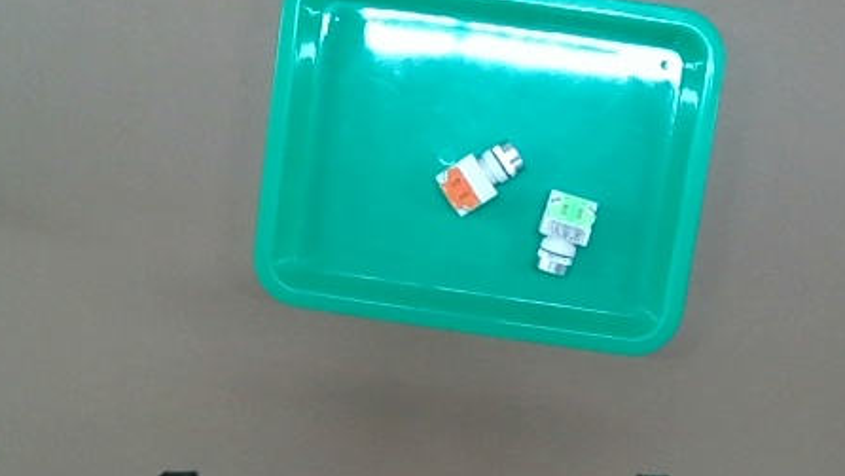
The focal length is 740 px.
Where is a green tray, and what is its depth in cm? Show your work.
Position in the image: (408, 71)
Endpoints: (270, 126), (703, 188)
Span in pixels = √((703 - 270)² + (188 - 126)²) = 437 px
Physical span ≈ 33.1 cm
Distance from the camera = focal length × physical span / span in pixels = 740 × 33.1 / 437 = 56.1 cm
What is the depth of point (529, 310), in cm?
58.2
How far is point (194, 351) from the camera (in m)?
0.604
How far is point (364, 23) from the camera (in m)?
0.574
